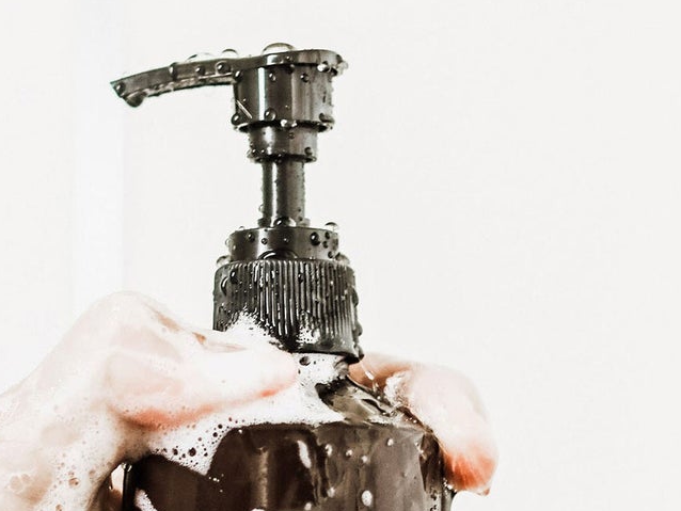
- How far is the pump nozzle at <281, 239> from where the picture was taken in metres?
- 0.462m
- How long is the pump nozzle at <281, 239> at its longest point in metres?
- 0.053m
